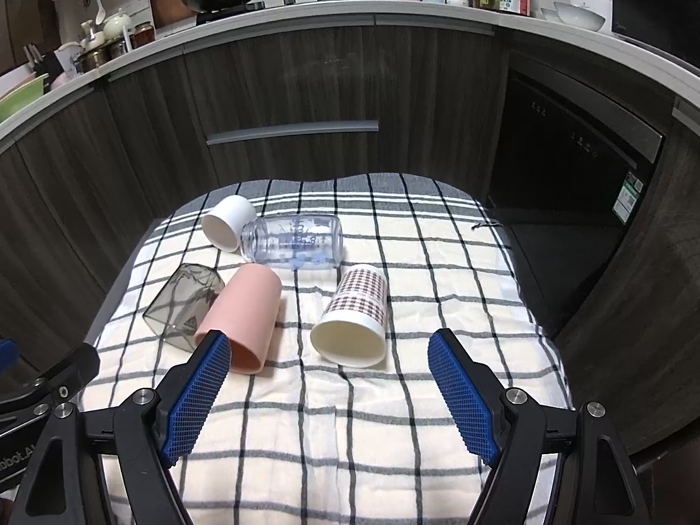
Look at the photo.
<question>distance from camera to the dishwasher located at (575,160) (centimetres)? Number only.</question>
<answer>46.5</answer>
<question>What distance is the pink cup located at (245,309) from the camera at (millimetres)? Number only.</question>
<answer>285</answer>
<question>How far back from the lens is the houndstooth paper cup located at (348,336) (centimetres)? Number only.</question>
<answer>26.9</answer>
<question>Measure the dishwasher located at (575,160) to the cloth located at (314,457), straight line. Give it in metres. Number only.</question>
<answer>0.685</answer>
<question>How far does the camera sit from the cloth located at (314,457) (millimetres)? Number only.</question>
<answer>228</answer>
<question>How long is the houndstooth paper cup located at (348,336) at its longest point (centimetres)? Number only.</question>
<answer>10.1</answer>
